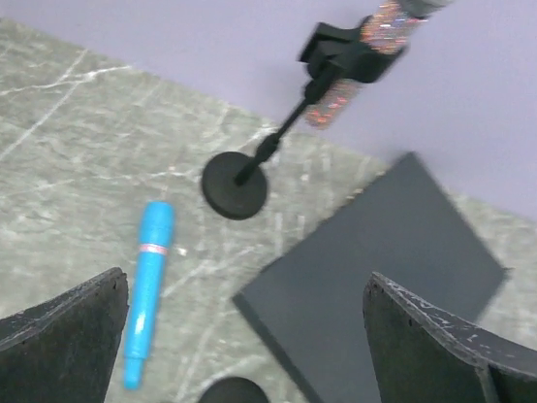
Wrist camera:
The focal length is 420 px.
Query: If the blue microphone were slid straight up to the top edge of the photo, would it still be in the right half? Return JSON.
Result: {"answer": "no"}
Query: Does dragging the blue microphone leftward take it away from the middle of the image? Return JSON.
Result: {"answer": "yes"}
